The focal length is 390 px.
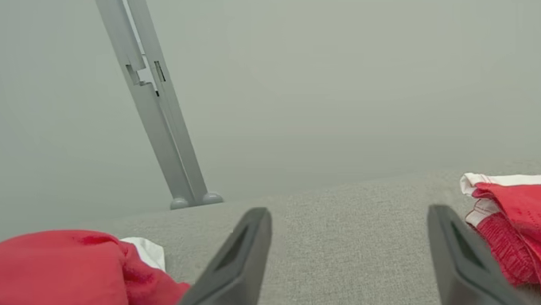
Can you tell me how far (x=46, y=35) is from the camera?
738 mm

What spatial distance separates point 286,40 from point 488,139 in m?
0.422

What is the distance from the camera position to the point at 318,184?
77.8cm

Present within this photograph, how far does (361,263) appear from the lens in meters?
0.310

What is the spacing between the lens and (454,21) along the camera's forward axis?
640mm

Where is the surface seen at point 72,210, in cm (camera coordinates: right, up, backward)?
(-39.9, -12.2, -86.6)

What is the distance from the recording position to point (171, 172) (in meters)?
0.812

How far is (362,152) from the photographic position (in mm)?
745

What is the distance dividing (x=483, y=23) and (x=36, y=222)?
94.7cm

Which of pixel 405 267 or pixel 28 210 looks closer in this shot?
pixel 405 267

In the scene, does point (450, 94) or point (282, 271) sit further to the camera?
point (450, 94)

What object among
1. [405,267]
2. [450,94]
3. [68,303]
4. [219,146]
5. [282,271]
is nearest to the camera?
[68,303]

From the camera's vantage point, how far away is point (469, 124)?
0.698 meters

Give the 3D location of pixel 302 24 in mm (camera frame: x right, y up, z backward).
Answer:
(57, 213, -676)

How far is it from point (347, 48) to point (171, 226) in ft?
1.382

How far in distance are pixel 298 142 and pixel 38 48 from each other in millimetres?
472

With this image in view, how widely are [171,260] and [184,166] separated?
442mm

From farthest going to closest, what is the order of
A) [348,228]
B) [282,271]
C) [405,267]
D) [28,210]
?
[28,210]
[348,228]
[282,271]
[405,267]

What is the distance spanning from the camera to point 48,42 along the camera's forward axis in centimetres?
74.2

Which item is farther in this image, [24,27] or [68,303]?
[24,27]

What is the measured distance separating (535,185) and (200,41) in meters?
0.580

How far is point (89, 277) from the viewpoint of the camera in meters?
0.204

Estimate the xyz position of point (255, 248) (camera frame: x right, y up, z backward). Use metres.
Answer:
(-0.003, -0.023, -0.095)
